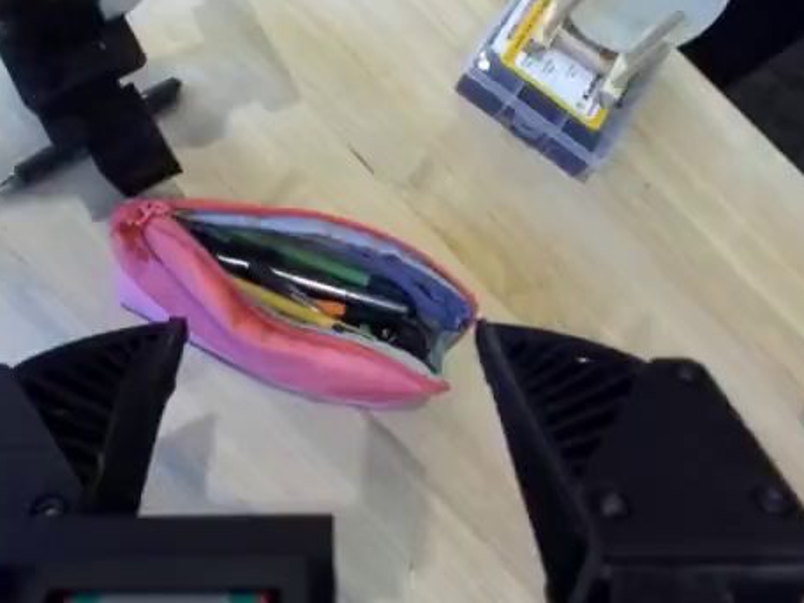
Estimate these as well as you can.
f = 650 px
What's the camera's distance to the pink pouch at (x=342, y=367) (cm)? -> Roughly 36.8 cm.
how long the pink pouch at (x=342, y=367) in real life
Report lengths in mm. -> Approximately 222 mm.
